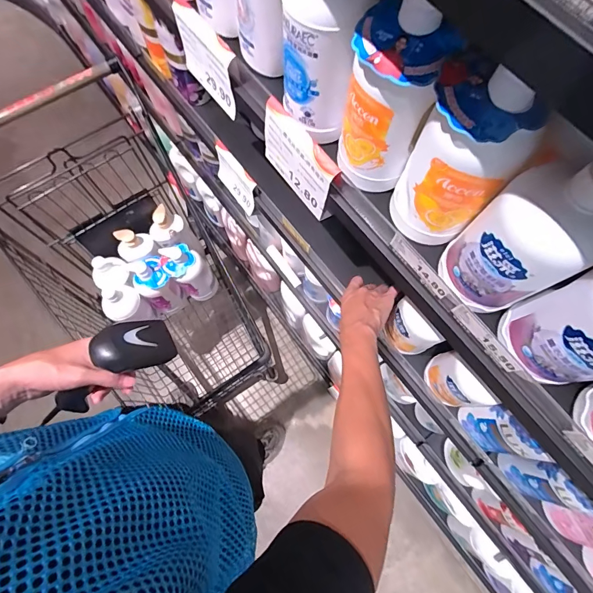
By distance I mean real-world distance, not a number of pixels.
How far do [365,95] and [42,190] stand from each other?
2.534 feet

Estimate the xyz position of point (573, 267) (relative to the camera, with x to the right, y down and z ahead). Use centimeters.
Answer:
(21.9, -2.3, 28.8)

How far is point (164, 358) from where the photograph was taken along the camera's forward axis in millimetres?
495

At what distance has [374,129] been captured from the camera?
37.6 centimetres

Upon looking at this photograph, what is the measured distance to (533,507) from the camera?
0.631 m

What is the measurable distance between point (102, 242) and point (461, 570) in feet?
5.532

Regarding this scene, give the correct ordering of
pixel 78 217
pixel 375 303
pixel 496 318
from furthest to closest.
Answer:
pixel 78 217, pixel 375 303, pixel 496 318

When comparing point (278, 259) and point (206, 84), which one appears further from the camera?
point (278, 259)

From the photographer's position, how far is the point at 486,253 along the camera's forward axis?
0.337 metres

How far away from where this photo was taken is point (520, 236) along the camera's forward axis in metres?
0.295

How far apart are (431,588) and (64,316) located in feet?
5.109

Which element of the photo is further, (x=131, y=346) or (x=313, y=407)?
(x=313, y=407)

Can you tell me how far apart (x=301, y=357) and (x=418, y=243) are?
114.8cm

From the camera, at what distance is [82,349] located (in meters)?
0.467

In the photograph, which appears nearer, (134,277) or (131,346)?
(131,346)

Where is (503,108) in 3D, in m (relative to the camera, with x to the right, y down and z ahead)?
(0.162, -0.147, 0.286)

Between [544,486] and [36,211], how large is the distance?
1.126m

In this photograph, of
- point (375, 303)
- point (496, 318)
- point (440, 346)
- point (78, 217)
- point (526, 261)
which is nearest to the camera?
point (526, 261)

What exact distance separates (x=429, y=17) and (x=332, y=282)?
504mm

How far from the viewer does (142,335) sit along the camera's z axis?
0.482 meters

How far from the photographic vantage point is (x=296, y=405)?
1.488 m

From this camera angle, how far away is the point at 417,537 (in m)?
1.439

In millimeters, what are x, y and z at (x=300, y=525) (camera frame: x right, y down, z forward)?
(3, 175, 279)
